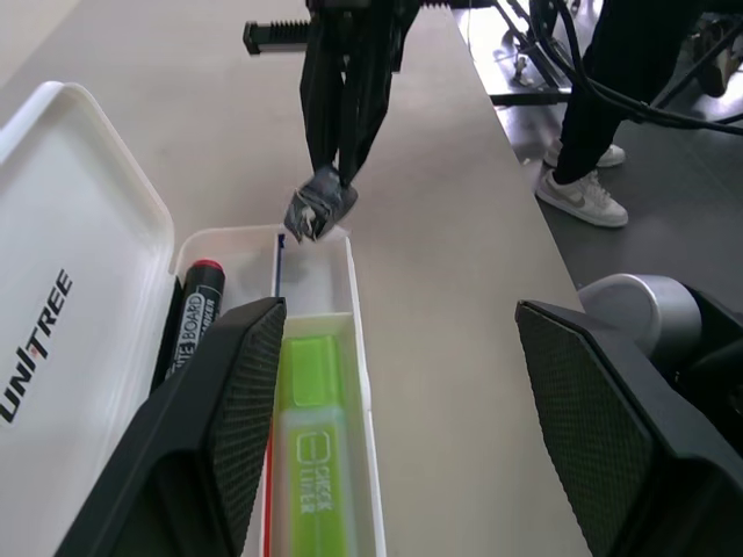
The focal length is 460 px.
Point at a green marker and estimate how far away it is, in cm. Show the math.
Location: (314, 505)
Edges: (274, 446), (347, 446)
Size in pixels = 347 - 274 = 73 px
Real size ≈ 2.5 cm
Depth = focal length × real size / size in pixels = 460 × 2.5 / 73 = 15.8 cm
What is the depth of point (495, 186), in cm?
31.0
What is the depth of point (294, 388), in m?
0.171
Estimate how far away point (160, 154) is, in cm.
32.4
